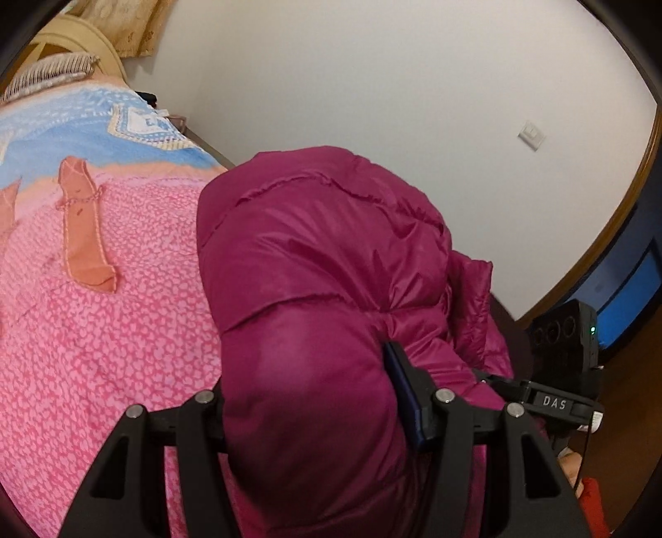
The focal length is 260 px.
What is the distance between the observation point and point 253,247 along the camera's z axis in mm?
105

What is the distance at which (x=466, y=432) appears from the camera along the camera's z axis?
0.058m

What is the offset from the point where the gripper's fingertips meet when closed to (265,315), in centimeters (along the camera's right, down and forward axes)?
(-2.0, -2.3, -4.2)

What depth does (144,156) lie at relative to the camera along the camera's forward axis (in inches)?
10.37

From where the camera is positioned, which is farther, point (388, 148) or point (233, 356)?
point (388, 148)

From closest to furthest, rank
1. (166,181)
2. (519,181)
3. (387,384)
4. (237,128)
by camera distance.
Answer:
(387,384)
(166,181)
(519,181)
(237,128)

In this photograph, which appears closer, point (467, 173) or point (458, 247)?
point (467, 173)

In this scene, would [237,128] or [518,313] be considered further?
[237,128]

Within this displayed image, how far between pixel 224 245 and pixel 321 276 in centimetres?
5.1

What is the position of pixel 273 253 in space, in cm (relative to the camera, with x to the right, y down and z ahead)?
(-2.0, -1.1, 10.0)

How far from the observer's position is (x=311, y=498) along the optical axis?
2.39 inches

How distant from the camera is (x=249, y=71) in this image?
106.6cm

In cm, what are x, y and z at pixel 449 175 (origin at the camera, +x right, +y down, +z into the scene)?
(52.8, -44.3, 88.8)

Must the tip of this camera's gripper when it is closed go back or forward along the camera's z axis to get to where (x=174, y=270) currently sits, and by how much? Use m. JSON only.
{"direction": "forward", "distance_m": 0.040}

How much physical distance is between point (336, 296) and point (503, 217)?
3.537ft

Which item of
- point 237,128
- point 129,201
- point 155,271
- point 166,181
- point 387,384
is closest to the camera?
point 387,384

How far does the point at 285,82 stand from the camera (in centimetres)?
101.4

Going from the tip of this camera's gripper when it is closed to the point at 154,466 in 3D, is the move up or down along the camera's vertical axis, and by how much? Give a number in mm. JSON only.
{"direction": "down", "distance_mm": 26}

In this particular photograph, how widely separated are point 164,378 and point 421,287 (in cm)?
15.9

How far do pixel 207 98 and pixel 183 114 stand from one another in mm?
271

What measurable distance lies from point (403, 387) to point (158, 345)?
13.8 cm

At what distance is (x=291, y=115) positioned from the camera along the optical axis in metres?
1.096

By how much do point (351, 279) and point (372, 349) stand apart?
0.030m

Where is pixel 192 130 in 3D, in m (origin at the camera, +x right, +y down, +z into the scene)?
(-1.004, -1.174, 1.517)

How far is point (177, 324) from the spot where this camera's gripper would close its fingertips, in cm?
9.5

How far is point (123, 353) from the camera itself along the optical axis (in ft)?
0.376

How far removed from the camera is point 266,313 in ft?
0.291
